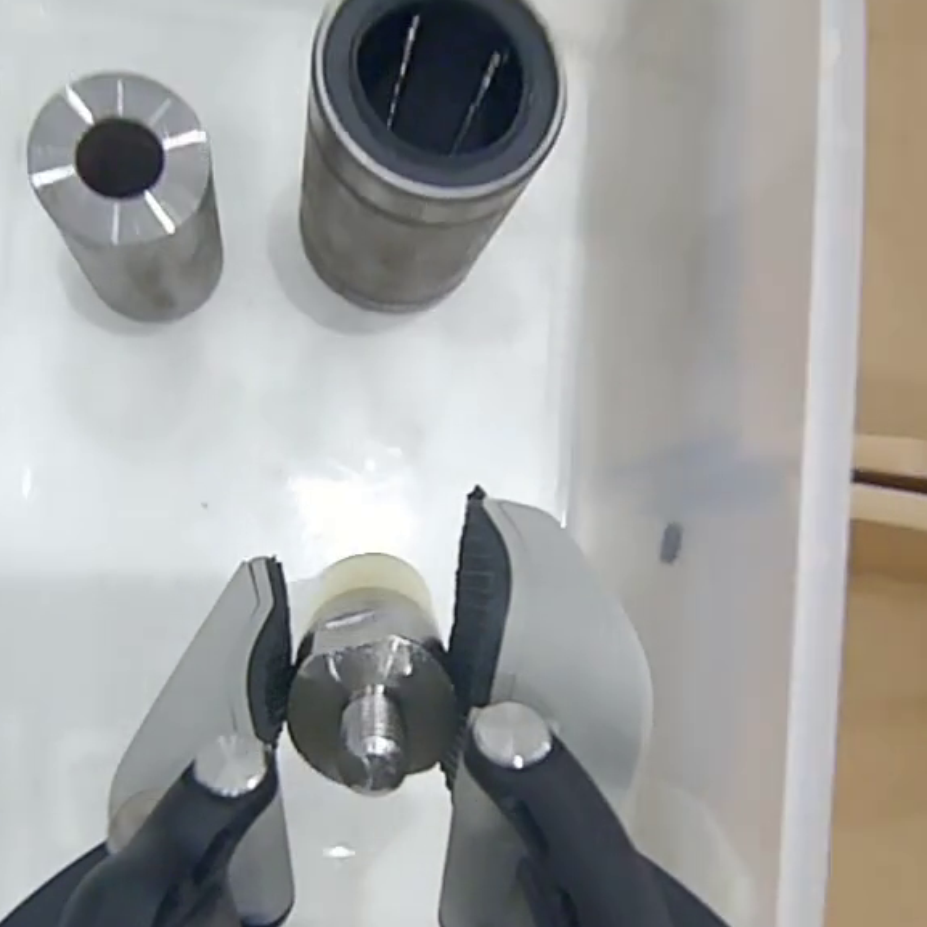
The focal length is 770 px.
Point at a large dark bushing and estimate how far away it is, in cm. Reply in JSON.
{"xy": [436, 79], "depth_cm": 17.0}
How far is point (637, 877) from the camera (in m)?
0.075
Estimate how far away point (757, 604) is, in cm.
14.4
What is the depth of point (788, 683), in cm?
13.5
